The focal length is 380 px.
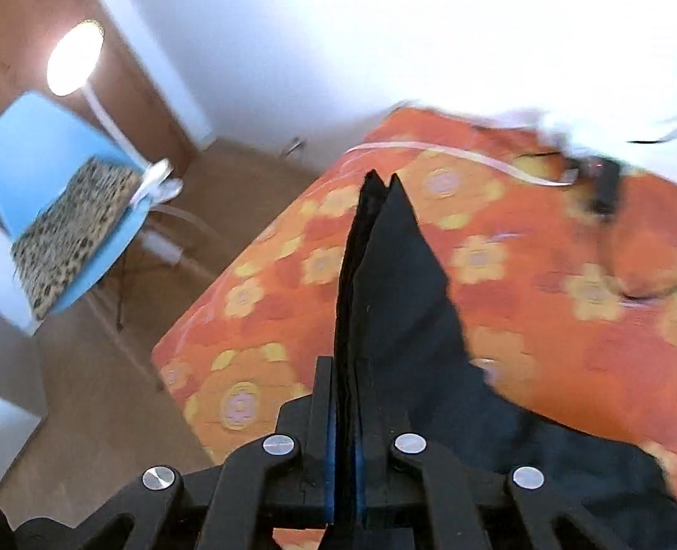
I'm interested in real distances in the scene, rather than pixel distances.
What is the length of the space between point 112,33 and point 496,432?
1741 millimetres

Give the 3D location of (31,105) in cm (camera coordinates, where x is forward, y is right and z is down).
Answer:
(67.8, -79.2, -43.5)

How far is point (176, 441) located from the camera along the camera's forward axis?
2.706ft

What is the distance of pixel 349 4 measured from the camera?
1.866 ft

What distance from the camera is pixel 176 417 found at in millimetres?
866

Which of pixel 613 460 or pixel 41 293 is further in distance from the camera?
pixel 41 293

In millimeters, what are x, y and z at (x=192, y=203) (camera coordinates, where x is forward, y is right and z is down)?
(1434, -582, -285)

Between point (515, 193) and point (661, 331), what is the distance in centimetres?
25.9

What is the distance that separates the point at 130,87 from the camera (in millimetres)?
1277

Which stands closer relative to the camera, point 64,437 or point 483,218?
point 483,218

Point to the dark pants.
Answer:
[397, 275]

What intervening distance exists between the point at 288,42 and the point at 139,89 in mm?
920

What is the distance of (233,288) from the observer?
54.3cm

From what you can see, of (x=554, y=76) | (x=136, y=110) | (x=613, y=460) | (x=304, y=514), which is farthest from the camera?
(x=136, y=110)

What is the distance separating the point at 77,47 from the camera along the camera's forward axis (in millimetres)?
394

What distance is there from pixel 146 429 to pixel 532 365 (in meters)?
0.941

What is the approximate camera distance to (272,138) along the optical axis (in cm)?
126.1

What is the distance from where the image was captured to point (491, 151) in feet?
1.727

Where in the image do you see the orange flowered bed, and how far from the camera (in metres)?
(614, 326), 0.318 metres
